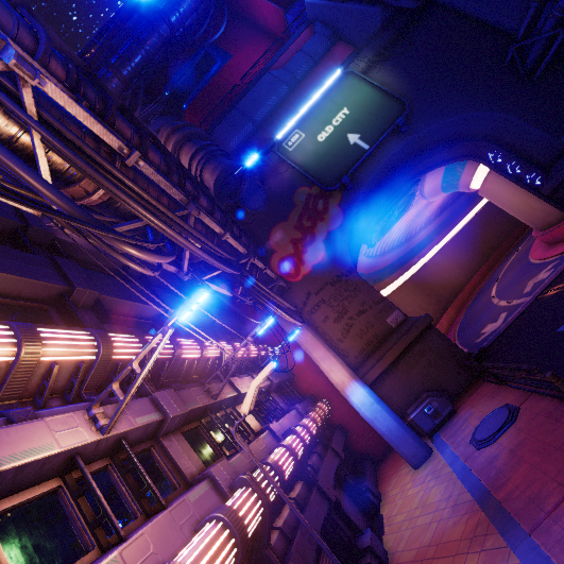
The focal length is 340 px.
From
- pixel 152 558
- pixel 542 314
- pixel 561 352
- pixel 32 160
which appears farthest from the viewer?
pixel 542 314

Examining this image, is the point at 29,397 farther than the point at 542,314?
No

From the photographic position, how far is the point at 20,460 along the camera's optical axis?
15.4 feet

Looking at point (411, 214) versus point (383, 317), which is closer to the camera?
point (383, 317)

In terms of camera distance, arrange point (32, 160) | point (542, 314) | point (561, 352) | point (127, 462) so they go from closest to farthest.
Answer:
point (32, 160) → point (127, 462) → point (561, 352) → point (542, 314)

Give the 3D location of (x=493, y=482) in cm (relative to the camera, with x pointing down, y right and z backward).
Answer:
(562, 590, -997)

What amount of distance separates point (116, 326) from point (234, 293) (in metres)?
4.89

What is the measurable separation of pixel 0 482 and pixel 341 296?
1838cm

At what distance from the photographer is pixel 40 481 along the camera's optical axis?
5.19 meters

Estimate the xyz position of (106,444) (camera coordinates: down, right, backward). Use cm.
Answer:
(309, -335, -639)

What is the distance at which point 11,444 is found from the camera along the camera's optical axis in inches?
187

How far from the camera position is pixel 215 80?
40121mm

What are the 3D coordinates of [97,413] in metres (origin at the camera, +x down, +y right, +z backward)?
(2.49, -3.52, -6.33)

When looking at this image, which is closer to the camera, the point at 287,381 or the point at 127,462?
the point at 127,462

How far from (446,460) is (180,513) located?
36.8 ft

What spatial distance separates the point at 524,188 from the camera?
975 inches

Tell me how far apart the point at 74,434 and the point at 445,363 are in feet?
59.2

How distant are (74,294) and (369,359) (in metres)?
15.7

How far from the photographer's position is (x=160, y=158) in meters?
11.2

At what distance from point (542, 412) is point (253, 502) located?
363 inches

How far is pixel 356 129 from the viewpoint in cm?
2247

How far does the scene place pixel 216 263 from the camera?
27.6 ft

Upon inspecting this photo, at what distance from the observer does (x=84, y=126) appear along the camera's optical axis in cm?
641
